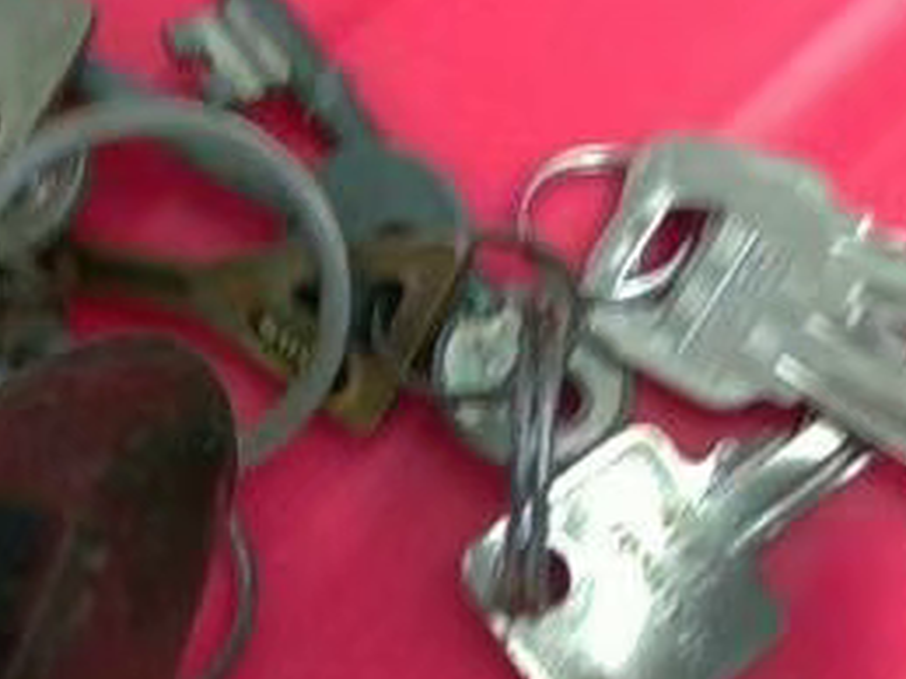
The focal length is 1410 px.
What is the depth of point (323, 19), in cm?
14.0
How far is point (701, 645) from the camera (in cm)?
11.5
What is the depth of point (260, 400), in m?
0.126
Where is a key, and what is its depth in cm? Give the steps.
Location: (669, 614)
Opposite edges: (523, 670), (842, 430)
Size in pixels = √((842 - 523)² + (670 - 430)²) = 399 px
Actual size ≈ 3.4 cm
Depth = focal length · actual size / size in pixels = 1410 · 3.4 / 399 = 12.0 cm
